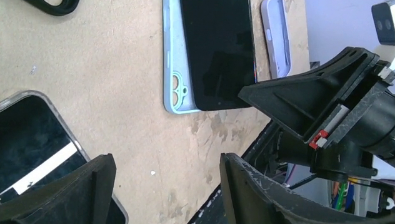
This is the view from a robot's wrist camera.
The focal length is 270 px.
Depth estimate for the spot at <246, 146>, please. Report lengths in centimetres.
The z-distance from the camera to the spot at <246, 146> is 44.6 cm.
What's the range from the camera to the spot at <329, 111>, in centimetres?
Seen from the camera, the spot at <329, 111> lies at a depth of 26.0 cm.
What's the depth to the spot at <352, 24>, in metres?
Measured from the camera, the spot at <352, 24> is 0.608 m away.
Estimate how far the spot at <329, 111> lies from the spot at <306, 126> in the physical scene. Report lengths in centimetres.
The spot at <329, 111> lies at a distance from the spot at <306, 126> of about 2.7 cm.
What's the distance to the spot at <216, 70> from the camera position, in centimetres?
In camera coordinates, the spot at <216, 70> has a depth of 29.7 cm.
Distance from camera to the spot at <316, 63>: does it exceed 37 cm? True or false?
True
